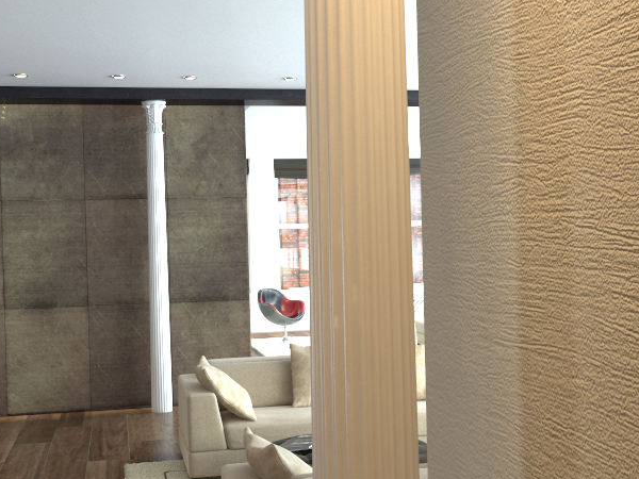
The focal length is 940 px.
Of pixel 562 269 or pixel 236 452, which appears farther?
pixel 236 452

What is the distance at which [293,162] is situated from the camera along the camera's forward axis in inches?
650

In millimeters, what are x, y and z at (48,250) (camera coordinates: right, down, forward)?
(-2539, 106, 8862)

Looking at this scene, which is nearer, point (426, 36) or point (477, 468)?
point (477, 468)

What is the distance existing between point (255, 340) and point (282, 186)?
10.1ft

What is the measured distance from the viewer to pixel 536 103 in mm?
1492

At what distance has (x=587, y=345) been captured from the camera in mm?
1346

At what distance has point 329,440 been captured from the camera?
4.82 feet

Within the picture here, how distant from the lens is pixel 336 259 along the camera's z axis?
1.46 m

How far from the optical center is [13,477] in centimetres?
643

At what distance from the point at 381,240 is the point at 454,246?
0.45 m

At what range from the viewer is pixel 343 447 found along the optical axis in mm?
1454

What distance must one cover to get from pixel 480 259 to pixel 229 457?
4705 millimetres

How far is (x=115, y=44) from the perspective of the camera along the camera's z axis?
674 centimetres

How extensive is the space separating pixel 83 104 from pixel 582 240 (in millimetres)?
8077

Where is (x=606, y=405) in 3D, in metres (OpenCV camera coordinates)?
(0.40, 0.23, 1.30)

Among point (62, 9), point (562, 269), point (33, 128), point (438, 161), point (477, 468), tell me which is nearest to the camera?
point (562, 269)

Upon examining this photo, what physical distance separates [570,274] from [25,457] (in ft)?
21.0

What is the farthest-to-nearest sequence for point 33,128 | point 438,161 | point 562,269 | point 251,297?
1. point 251,297
2. point 33,128
3. point 438,161
4. point 562,269

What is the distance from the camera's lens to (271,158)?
53.1ft

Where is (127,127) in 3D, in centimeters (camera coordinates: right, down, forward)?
(-183, -107, 902)

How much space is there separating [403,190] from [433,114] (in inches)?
20.9

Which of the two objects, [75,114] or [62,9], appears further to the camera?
[75,114]
